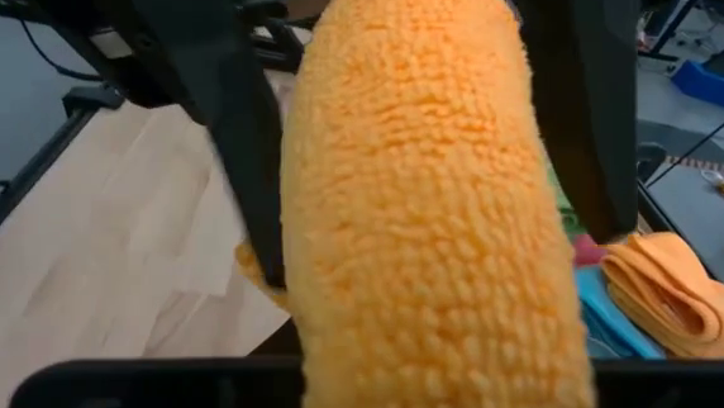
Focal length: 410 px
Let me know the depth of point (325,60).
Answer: 2.6 inches
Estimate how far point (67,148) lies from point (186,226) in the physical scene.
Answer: 6.5 inches
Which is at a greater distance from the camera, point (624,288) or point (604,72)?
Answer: Point (624,288)
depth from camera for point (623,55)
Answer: 3.5 inches
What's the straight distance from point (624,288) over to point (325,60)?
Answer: 12.4 inches
